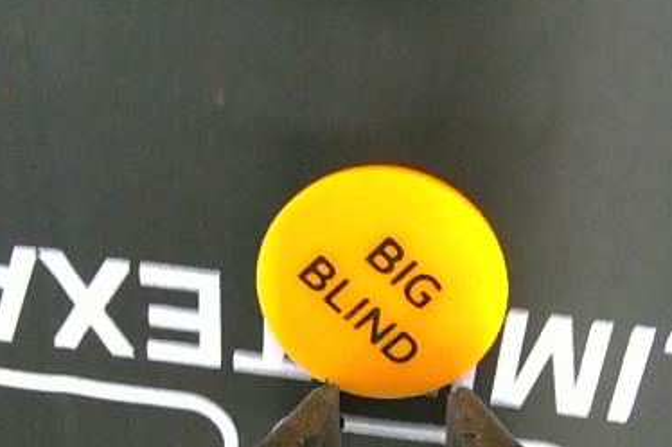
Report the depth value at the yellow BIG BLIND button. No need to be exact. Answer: 5 in
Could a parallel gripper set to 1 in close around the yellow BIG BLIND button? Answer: no
